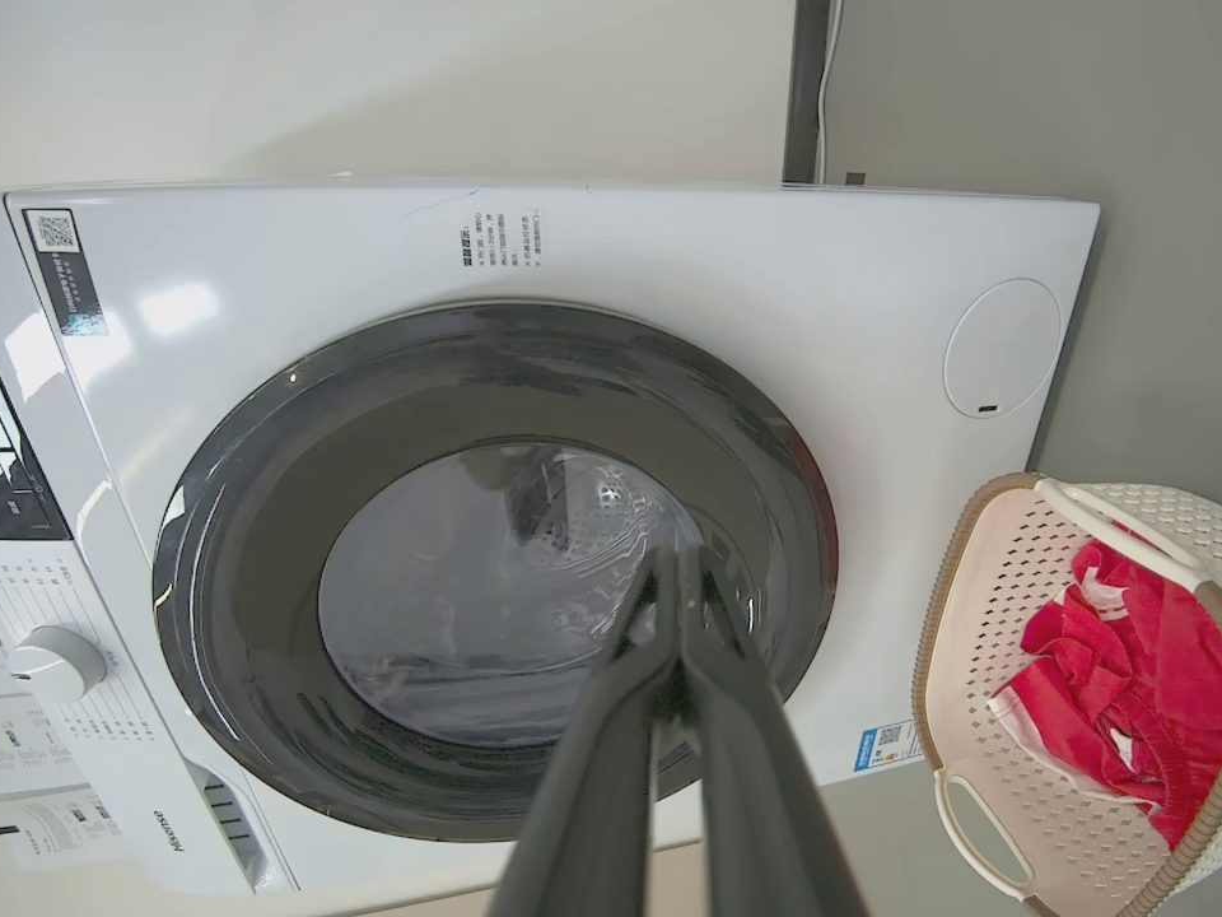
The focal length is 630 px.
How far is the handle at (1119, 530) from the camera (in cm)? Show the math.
True span ≈ 10.2 cm
Edge pixels: (1039, 481), (1203, 581)
Apparent span = sqrt((1203 - 1039)^2 + (581 - 481)^2) = 192 px
Depth = focal length * true span / apparent span = 630 * 10.2 / 192 = 33.5 cm
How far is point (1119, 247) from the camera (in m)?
0.459
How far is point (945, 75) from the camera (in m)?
0.614
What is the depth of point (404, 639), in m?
0.486
